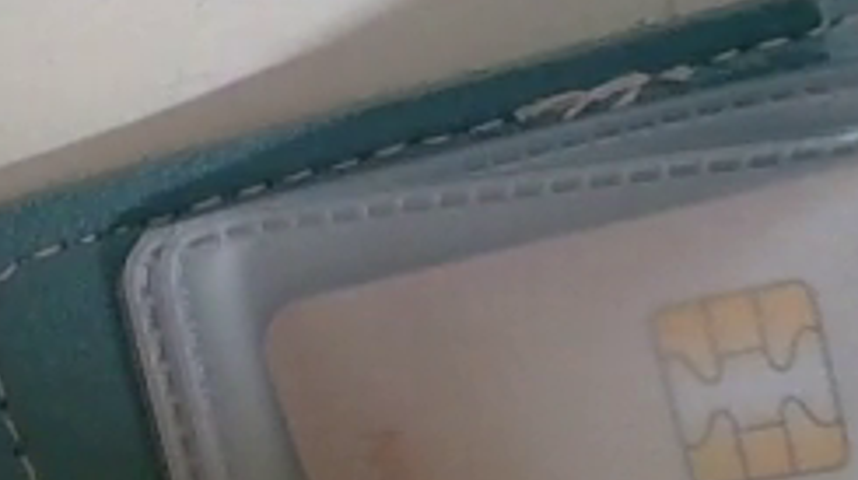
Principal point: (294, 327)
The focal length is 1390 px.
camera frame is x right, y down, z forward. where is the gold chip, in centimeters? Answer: (3.1, 0.4, 9.4)
